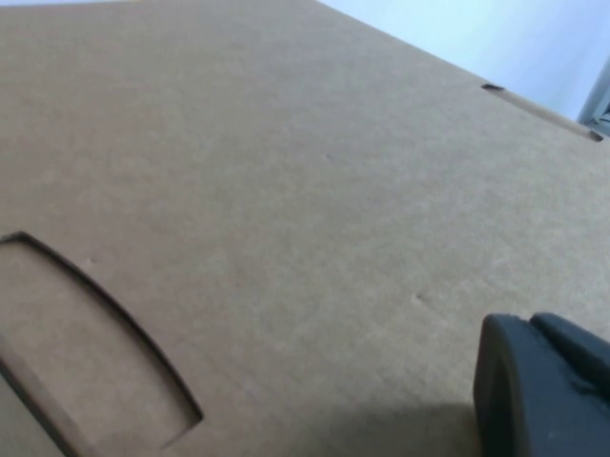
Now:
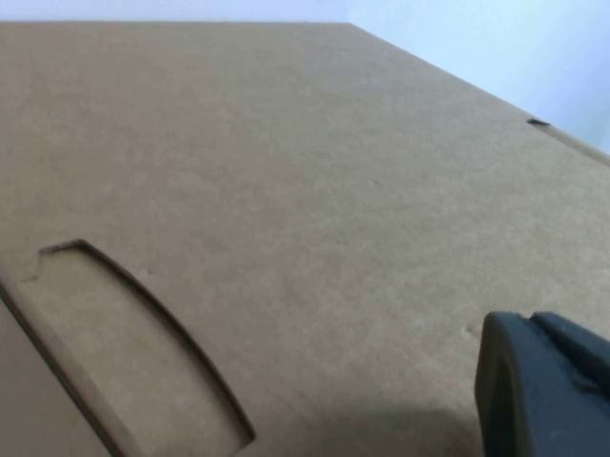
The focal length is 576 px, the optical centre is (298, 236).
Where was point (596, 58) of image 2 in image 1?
[543, 34]
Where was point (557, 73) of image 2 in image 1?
[505, 52]
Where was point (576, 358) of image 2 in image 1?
on the gripper
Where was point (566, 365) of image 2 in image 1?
on the gripper
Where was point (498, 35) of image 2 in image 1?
[443, 19]
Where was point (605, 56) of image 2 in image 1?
[552, 32]
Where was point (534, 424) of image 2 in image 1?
on the gripper
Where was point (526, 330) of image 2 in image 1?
on the gripper
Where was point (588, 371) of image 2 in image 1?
on the gripper
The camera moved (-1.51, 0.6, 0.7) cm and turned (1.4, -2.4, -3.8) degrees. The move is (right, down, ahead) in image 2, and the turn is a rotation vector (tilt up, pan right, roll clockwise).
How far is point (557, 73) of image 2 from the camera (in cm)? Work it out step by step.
Same point in image 1: (505, 52)
Lens distortion: small
Corrected for the turn = (505, 52) rotated by (-1.4, 2.4, 3.8) degrees = (543, 79)
Parallax in x = 543 − 557 = -14 px
Pixels from centre = 543 − 298 = 245 px
Depth = (focal length × move right − pixels from centre × move ahead) / parallax = (576 × (-1.51) − 245 × 0.7) / (-14) = (-869.76 − 171.5) / (-14) = -1041.26 / (-14) = 74.4 cm
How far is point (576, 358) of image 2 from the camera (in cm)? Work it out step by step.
Same point in image 1: it moves with the camera, so can't triangulate
Depth by eye ≈ 9.3 cm
